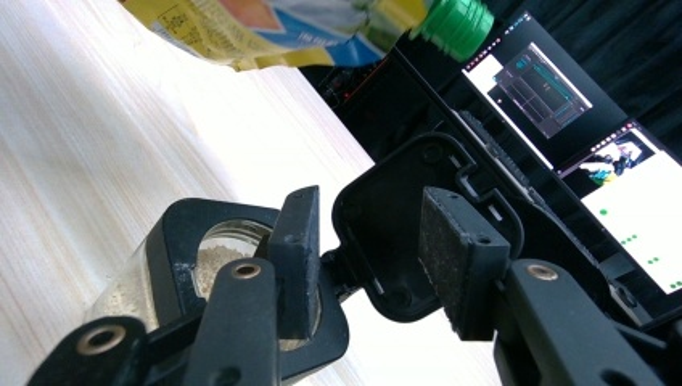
Please determine whether point <404, 58> is closer to the camera than point <571, 197>.
[1] Yes
[2] No
[1] Yes
Say the depth of point <31, 79>.
[1] 21.9 cm
[2] 37.9 cm
[1] 21.9 cm
Identify the one closer to the camera: point <517, 306> or point <73, 37>.
[1] point <73, 37>
[2] point <517, 306>
[2] point <517, 306>
How far is point <29, 121> from me, looking through this camera?
[1] 73.1 cm
[2] 38.2 cm
[3] 20.0 cm
[4] 10.4 cm
[3] 20.0 cm
Where along the depth axis is point <639, 253>, counting from the camera?
[1] 286.3 cm
[2] 74.3 cm
[3] 145.9 cm
[4] 562.1 cm
[3] 145.9 cm
